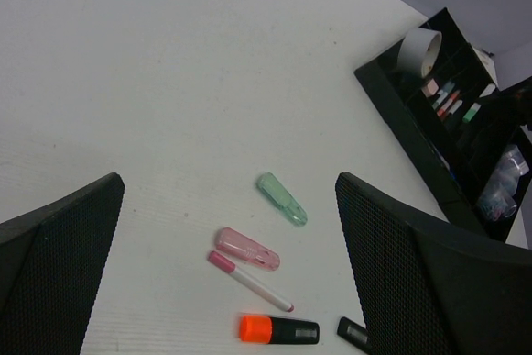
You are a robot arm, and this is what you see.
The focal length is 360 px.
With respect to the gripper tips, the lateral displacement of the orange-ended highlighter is 2.3 centimeters right.
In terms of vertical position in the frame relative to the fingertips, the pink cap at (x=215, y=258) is further down.
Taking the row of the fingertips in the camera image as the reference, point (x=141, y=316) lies below it.
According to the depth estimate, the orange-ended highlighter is 38.2 centimeters from the camera.
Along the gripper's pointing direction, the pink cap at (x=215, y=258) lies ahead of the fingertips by 8.5 centimeters.
